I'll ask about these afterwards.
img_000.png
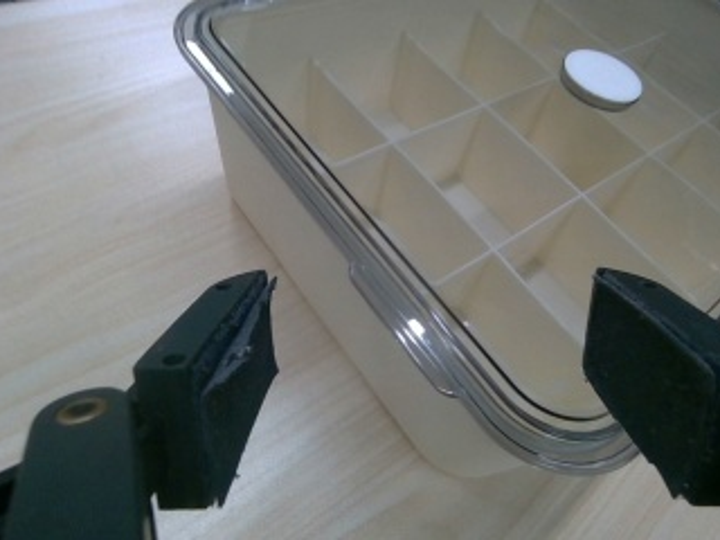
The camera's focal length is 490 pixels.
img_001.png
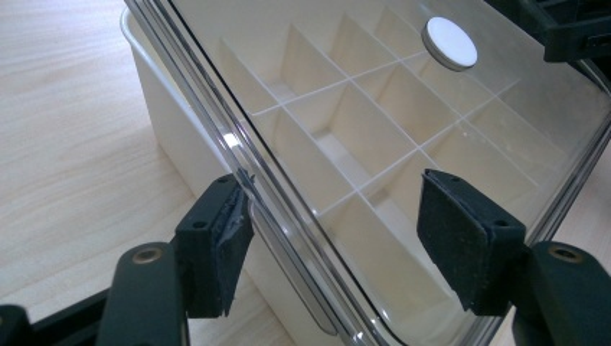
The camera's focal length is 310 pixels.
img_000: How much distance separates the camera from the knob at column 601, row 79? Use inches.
7.9 inches
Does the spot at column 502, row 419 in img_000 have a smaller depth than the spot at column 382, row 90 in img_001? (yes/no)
Yes
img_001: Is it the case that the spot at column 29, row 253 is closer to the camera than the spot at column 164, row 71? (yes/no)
No
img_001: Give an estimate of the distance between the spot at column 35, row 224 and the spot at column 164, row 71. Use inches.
4.3 inches
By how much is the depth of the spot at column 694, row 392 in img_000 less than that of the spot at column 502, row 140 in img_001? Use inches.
7.3 inches
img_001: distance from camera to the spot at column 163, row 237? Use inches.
6.6 inches
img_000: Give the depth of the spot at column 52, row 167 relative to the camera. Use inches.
9.2 inches
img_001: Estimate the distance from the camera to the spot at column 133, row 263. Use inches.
2.5 inches
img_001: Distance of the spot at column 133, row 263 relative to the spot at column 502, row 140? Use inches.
10.8 inches
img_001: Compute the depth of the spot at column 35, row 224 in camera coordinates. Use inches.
6.1 inches
